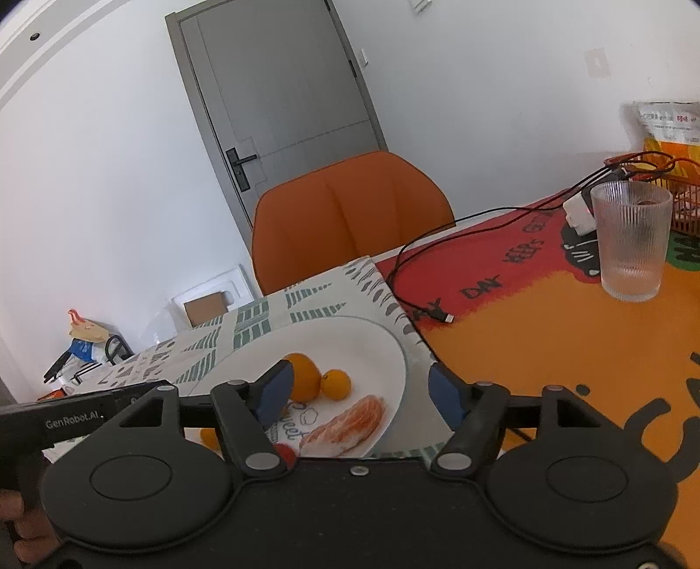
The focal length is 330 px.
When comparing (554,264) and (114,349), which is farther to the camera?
(114,349)

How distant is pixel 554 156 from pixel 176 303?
1827 mm

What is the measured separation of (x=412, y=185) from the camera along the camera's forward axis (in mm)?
740

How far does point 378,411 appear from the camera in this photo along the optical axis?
208 millimetres

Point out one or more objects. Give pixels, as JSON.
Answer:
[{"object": "ribbed glass", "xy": [630, 245]}, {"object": "cable", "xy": [420, 306]}]

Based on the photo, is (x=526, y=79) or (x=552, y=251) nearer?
(x=552, y=251)

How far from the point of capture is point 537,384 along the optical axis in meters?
0.21

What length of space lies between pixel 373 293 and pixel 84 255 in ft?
6.33

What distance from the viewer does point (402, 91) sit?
3.827 feet

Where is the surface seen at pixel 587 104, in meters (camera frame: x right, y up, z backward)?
(0.441, 0.357, -0.440)

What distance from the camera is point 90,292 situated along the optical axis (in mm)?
1477

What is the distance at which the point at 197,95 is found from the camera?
51.35 inches

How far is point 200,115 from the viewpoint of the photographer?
134.8cm

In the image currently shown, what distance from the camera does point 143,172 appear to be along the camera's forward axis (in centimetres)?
137.5

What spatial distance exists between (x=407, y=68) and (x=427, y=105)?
177 millimetres

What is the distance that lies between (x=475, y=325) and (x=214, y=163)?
5.198 ft

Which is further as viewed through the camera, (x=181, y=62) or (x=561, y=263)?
(x=181, y=62)

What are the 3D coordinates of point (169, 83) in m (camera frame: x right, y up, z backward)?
(-0.997, 1.075, -1.241)
